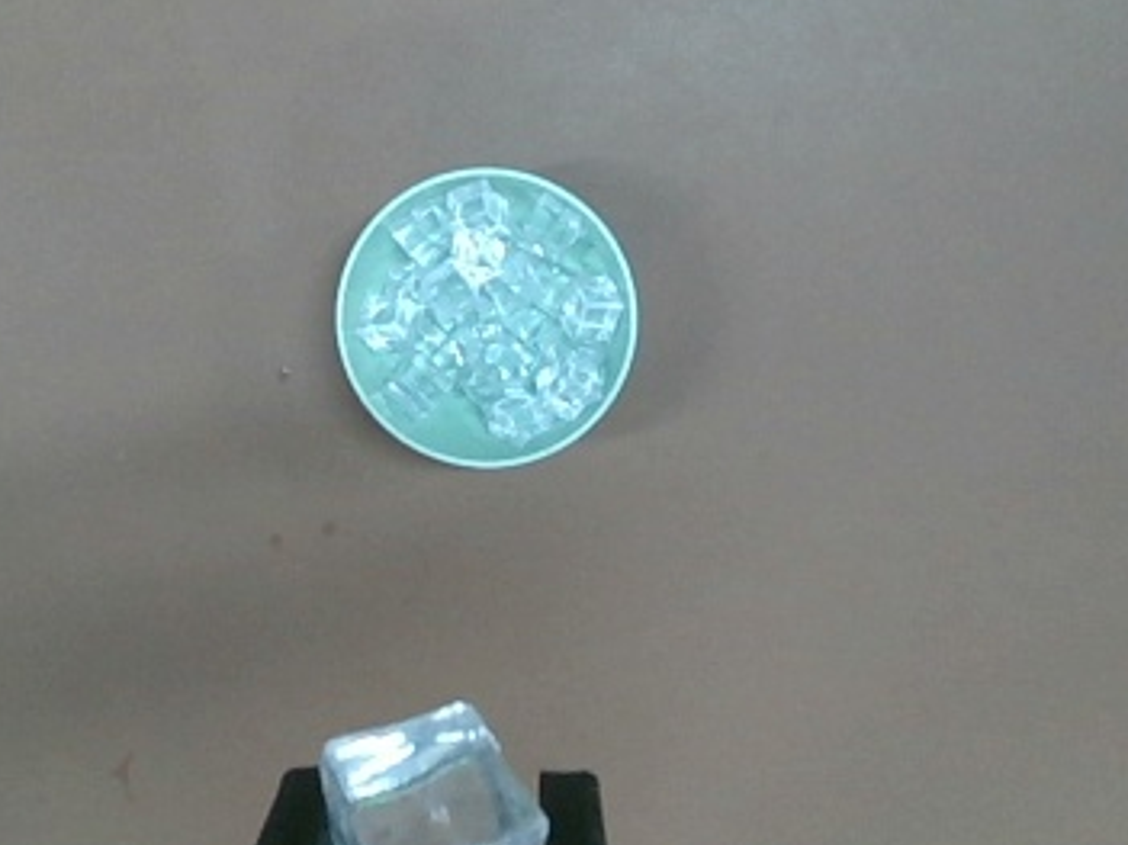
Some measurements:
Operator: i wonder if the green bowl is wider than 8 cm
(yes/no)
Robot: Yes
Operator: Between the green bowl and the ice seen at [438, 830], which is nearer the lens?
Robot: The ice sits closer.
